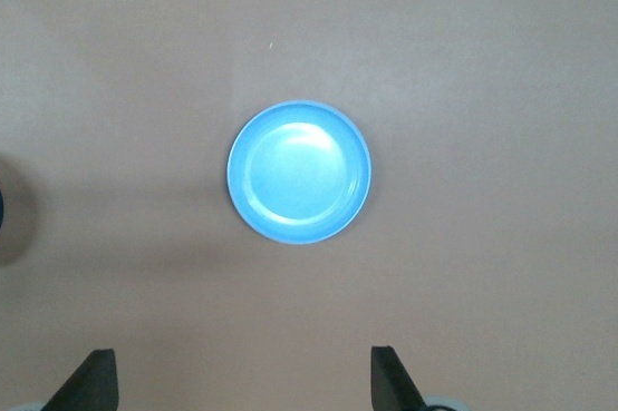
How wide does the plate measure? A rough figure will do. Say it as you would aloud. twenty centimetres
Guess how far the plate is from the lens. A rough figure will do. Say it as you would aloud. sixty-one centimetres
